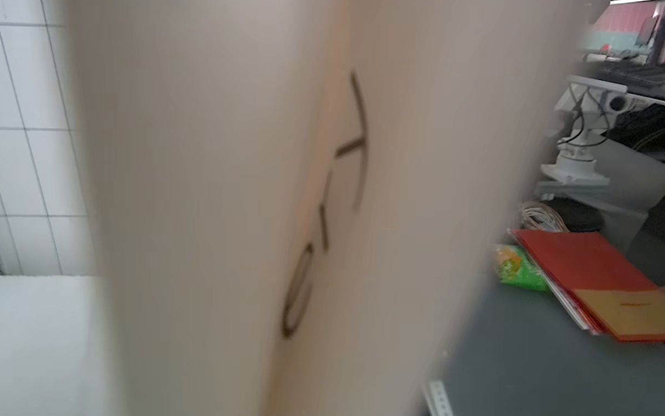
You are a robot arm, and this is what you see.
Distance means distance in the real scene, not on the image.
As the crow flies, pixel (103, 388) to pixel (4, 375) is 14.0 cm.
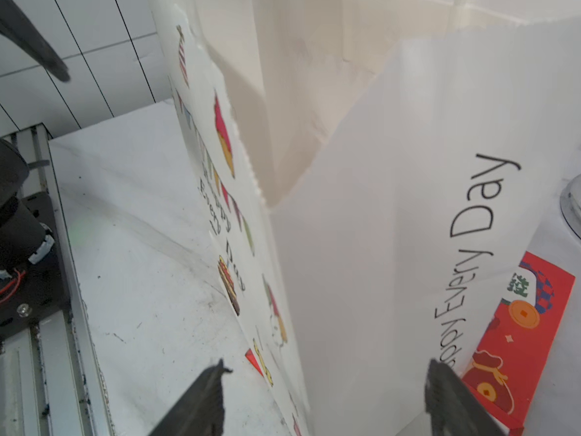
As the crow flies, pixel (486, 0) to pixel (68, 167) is 59.1 cm.
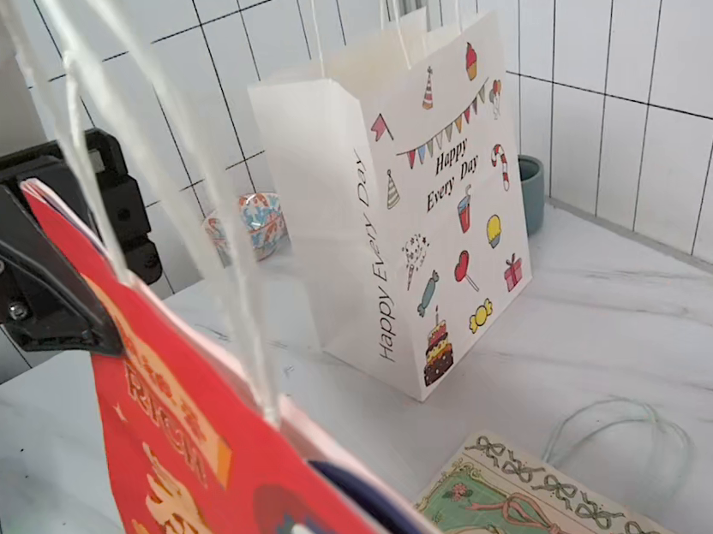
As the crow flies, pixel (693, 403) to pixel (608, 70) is 35.6 cm.
